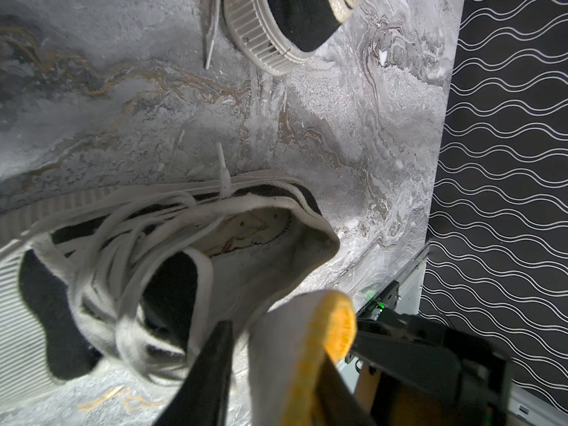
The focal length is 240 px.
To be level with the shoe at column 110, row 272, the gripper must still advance 0.5 inches.
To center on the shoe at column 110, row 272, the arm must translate left.
